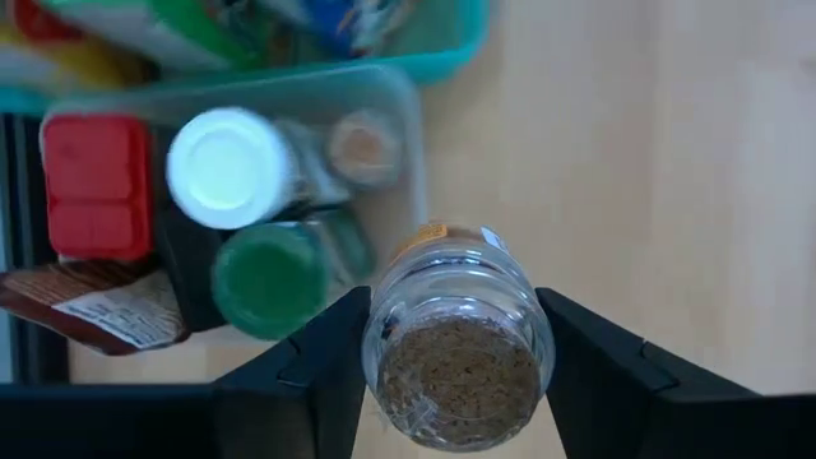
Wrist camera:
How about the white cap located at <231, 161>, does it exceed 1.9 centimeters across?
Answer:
yes
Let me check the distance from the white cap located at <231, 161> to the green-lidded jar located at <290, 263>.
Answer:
4.3 centimeters
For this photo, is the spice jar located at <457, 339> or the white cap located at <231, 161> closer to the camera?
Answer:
the spice jar
